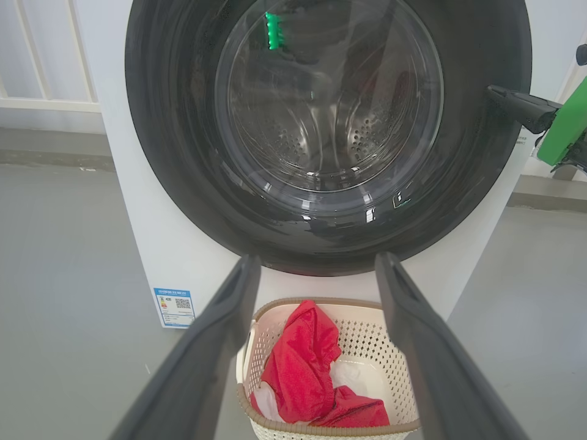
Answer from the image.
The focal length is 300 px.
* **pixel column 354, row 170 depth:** 44.2 centimeters.
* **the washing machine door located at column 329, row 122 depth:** 40.8 centimeters.
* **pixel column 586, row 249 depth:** 93.7 centimeters.
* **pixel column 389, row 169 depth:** 43.0 centimeters.
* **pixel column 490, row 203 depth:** 42.6 centimeters.
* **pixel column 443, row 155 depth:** 37.5 centimeters.
